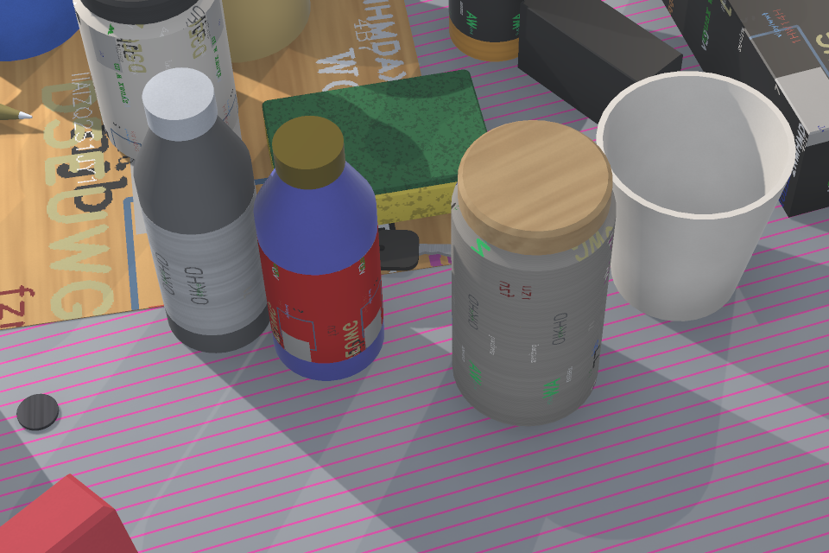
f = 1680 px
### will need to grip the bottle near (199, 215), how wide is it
5.0 cm

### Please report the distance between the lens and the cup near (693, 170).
82.3 cm

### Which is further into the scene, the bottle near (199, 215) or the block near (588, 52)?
The block

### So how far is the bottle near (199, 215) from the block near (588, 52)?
24.2 cm

